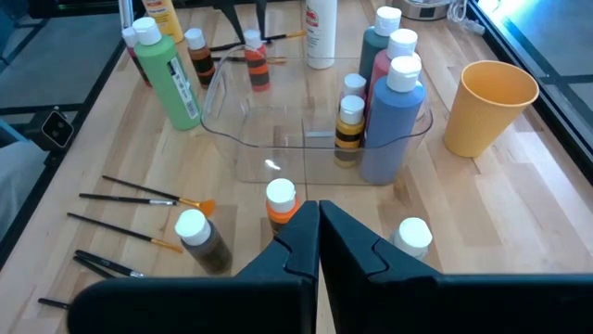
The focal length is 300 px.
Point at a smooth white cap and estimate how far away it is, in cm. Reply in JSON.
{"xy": [281, 193], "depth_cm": 27.7}
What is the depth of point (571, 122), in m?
0.414
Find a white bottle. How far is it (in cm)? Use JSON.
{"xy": [320, 27], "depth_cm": 47.9}
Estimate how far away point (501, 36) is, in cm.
54.1
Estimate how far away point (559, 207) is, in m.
0.359
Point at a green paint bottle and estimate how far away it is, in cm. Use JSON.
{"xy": [155, 49], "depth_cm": 36.7}
